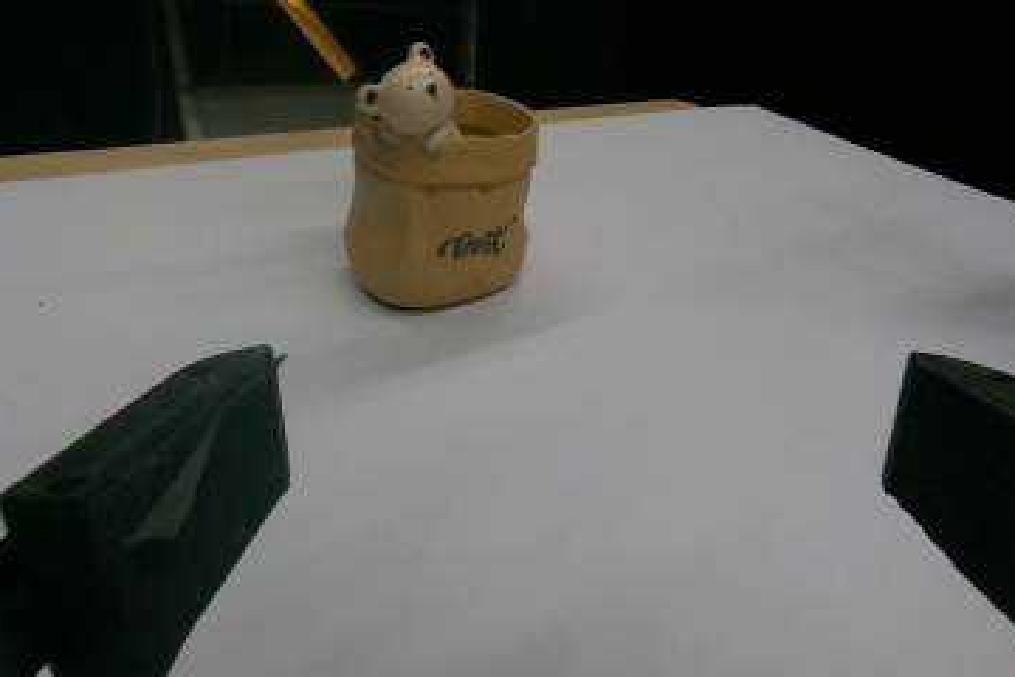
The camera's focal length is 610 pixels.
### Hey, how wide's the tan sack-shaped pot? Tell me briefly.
I'd put it at 74 mm.

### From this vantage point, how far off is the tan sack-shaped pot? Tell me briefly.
It's 242 mm away.

